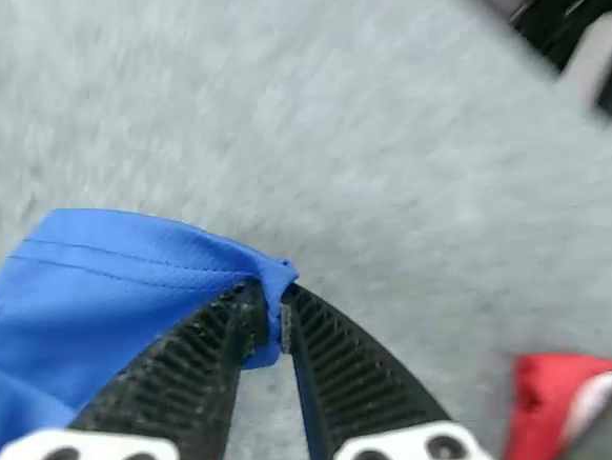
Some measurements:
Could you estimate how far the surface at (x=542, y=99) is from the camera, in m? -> Roughly 0.312 m from the viewpoint.
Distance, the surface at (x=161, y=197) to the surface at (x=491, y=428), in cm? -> It's about 23.1 cm.
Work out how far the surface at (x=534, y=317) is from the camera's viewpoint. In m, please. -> That's 0.294 m.
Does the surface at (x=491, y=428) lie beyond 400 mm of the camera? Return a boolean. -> false
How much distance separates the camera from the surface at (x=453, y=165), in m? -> Approximately 0.295 m.
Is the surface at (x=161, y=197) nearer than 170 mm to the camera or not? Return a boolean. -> false
